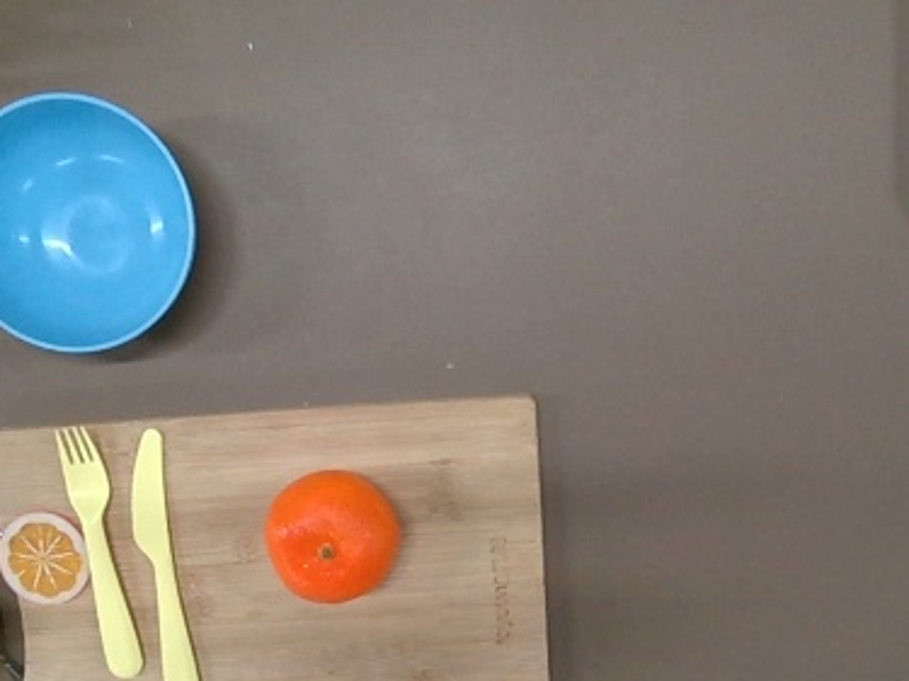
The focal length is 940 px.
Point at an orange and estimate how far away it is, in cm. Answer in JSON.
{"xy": [335, 531], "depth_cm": 51.1}
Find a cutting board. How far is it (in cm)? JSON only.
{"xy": [415, 677], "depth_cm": 58.5}
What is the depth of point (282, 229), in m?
0.550
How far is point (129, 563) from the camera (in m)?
0.574
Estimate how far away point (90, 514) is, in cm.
56.3
